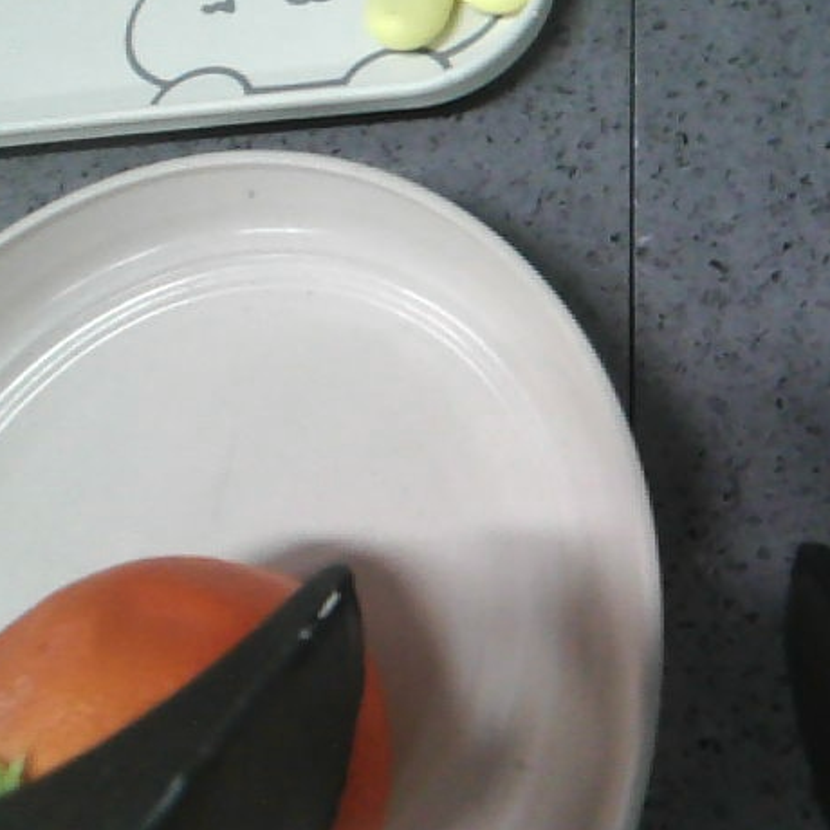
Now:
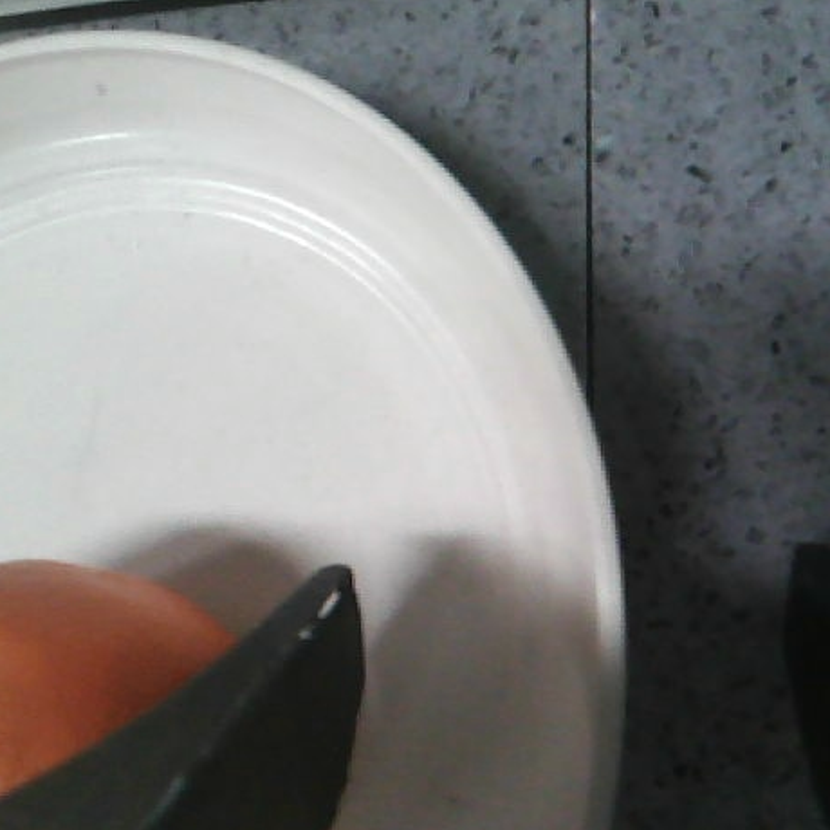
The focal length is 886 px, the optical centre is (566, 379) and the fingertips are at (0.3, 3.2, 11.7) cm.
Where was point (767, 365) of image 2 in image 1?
[773, 417]
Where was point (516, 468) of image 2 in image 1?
[574, 493]
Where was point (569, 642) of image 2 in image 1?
[616, 630]
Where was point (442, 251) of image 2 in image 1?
[521, 323]
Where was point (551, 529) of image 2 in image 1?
[601, 542]
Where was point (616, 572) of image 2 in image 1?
[654, 571]
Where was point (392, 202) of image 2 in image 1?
[481, 285]
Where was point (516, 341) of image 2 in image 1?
[578, 391]
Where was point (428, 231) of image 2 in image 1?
[510, 307]
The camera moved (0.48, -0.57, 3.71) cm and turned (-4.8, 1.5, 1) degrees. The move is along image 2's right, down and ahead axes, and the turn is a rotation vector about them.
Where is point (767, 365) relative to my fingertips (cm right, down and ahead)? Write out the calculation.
Match in image 1: (773, 417)
Lens distortion: small
With the camera's turn undone = (773, 417) rotated by (4.8, -1.5, -1) degrees = (749, 339)
Disparity in y = 339 - 365 = -26 px
Pixels from centre = 339 - 379 = -40 px
Depth = (focal length * move down - pixels from centre * move ahead) / disparity = (886 * (-0.57) - (-40) * 3.71) / (-26) = (-505.02 - (-148.4)) / (-26) = -356.62 / (-26) = 13.7 cm
Right of the camera = (x - centre x) * depth / focal length = (767 - 566) * 13.7 / 886 = 3.1 cm
Down from the camera = (y - centre y) * depth / focal length = (365 - 379) * 13.7 / 886 = -0.2 cm
From the fingertips = (right, down, depth) - fingertips = (3.1, -0.2, 13.7) - (0.3, 3.2, 11.7) = (2.8, -3.4, 2.0) cm
Between the fingers? no
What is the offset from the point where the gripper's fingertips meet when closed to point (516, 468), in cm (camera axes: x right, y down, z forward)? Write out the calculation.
Match in image 1: (574, 493)
Lens distortion: small
With the camera's turn undone = (574, 493) rotated by (4.8, -1.5, -1) degrees = (552, 418)
Disparity in y = 418 - 468 = -50 px
Pixels from centre = 418 - 379 = 39 px
Depth = (focal length * move down - pixels from centre * move ahead) / disparity = (886 * (-0.57) - 39 * 3.71) / (-50) = (-505.02 - 144.69) / (-50) = -649.71 / (-50) = 13.0 cm
Right of the camera = (x - centre x) * depth / focal length = (516 - 566) * 13.0 / 886 = -0.7 cm
Down from the camera = (y - centre y) * depth / focal length = (468 - 379) * 13.0 / 886 = 1.3 cm
From the fingertips = (right, down, depth) - fingertips = (-0.7, 1.3, 13.0) - (0.3, 3.2, 11.7) = (-1.0, -1.9, 1.3) cm
Between the fingers? no
